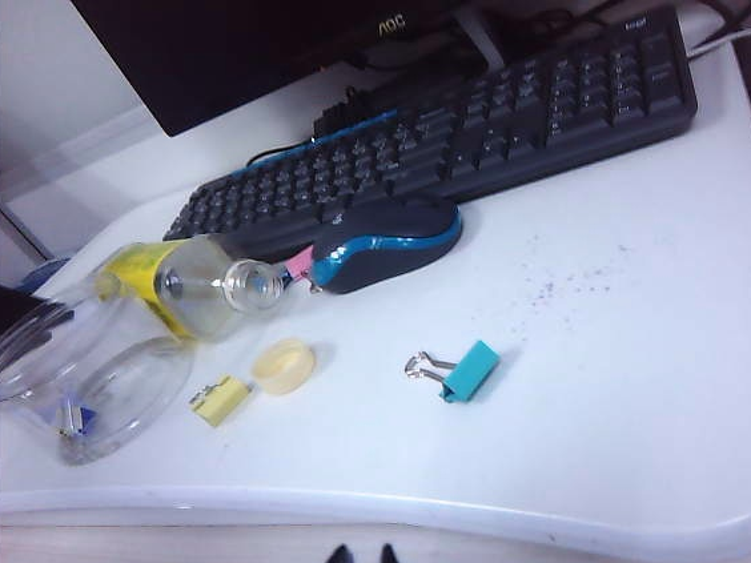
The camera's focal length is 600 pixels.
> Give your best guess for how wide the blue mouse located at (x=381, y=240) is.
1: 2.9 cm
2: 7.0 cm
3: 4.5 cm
3
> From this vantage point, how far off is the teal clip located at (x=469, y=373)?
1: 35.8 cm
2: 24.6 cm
2
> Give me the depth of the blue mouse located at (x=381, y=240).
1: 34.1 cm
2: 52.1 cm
1
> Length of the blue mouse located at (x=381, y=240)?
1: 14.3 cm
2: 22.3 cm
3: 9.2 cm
3
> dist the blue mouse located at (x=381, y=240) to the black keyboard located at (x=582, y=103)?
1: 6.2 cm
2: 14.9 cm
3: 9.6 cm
2
